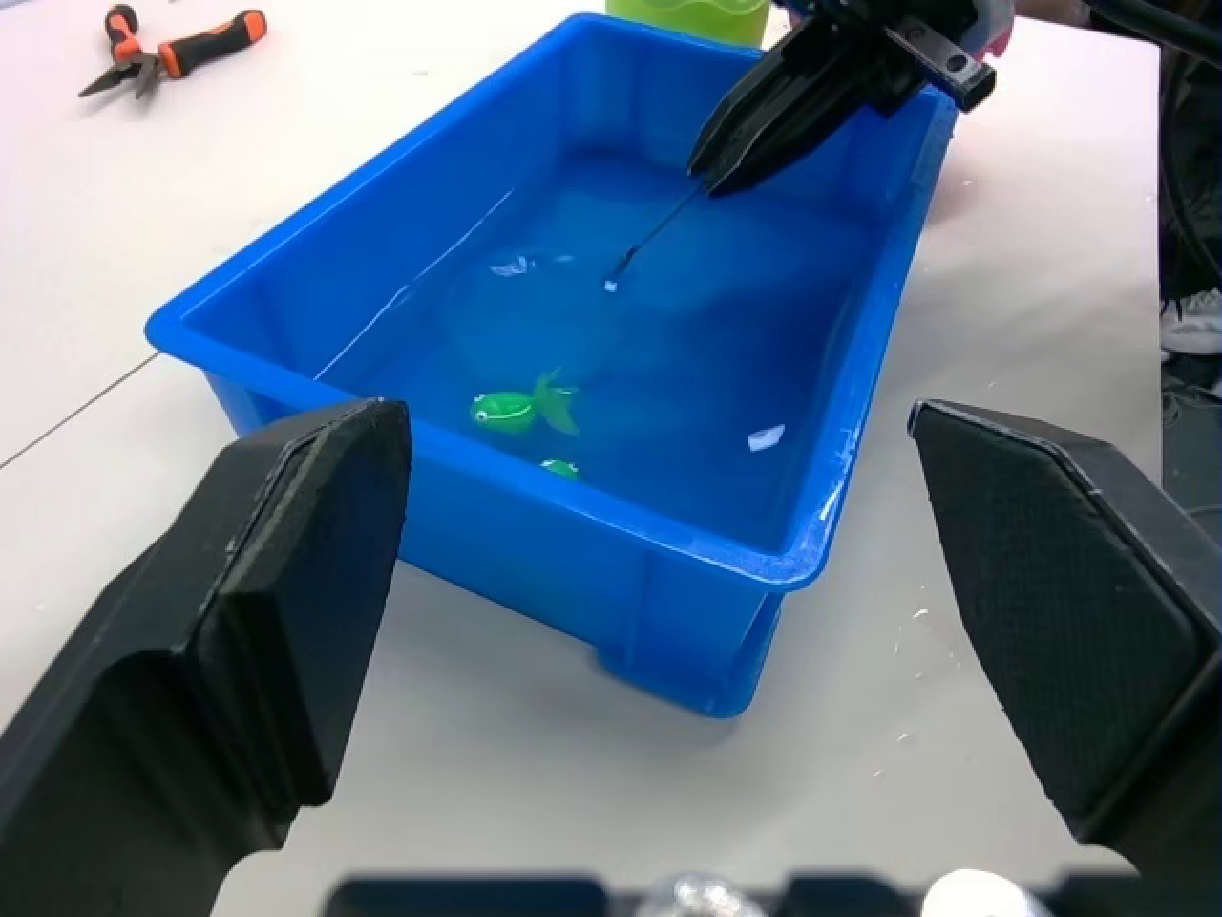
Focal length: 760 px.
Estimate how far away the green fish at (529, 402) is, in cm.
28.2
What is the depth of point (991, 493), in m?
0.081
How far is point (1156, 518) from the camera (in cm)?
6.4
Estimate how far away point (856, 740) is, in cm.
21.6
